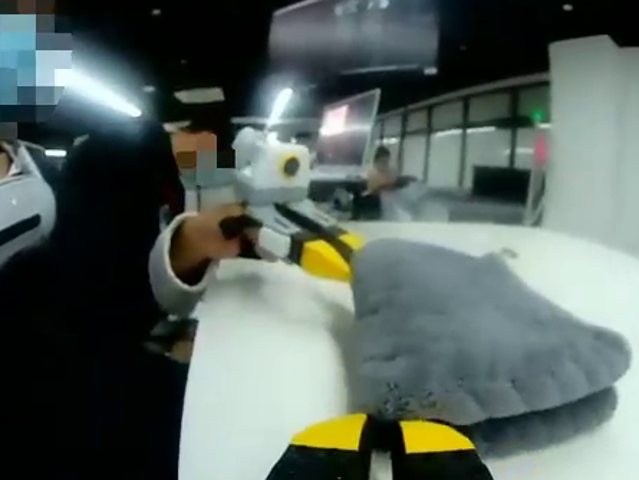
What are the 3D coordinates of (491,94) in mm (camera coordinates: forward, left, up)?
(3434, -2281, 2150)

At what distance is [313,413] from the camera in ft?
0.518

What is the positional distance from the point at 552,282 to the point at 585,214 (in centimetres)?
235.6

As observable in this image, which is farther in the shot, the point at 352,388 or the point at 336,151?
the point at 336,151

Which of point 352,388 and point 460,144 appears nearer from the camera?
point 352,388

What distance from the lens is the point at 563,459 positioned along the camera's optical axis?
90mm

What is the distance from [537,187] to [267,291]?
2798 mm

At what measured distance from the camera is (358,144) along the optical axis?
81.1cm

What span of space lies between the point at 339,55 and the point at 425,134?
462.6 centimetres

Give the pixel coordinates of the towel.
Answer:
(468, 328)

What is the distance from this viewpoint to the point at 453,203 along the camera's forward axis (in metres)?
2.180

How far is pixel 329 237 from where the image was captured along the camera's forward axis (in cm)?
29.0

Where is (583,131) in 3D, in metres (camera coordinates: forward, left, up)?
(1.749, -2.161, 1.040)

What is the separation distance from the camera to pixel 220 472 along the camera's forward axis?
0.111 m

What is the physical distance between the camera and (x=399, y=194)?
265.4 centimetres

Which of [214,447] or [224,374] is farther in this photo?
[224,374]

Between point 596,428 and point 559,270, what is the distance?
1.431 feet

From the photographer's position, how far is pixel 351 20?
0.751 m
